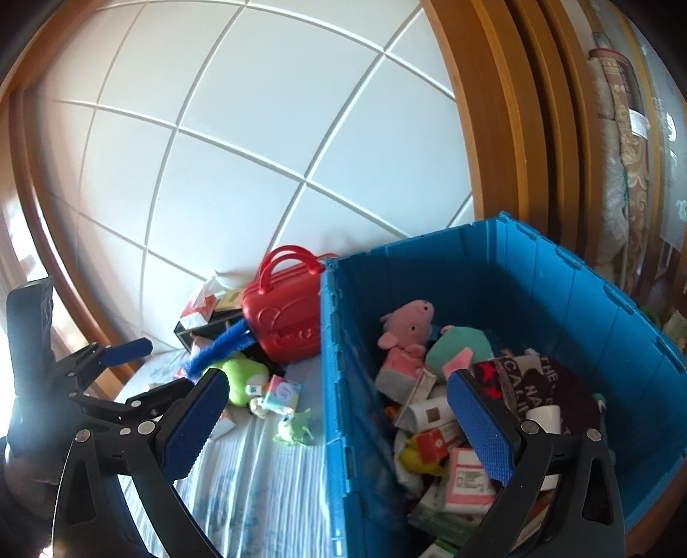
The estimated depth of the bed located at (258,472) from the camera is 18.1 in.
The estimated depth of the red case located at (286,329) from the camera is 25.7 in.
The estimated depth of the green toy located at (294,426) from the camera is 19.6 in.
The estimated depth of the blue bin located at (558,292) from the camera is 13.0 in.
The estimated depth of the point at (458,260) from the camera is 20.6 in.
